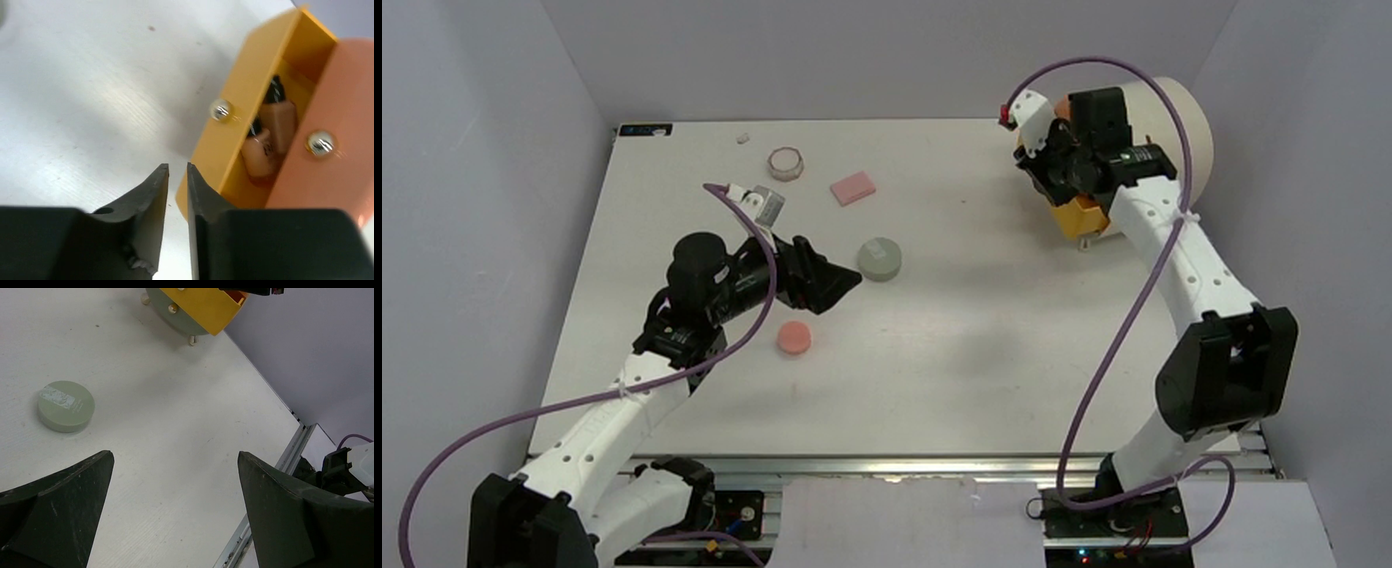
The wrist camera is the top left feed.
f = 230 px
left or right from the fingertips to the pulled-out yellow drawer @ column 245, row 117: right
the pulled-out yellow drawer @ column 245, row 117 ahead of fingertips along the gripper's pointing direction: 6.2 cm
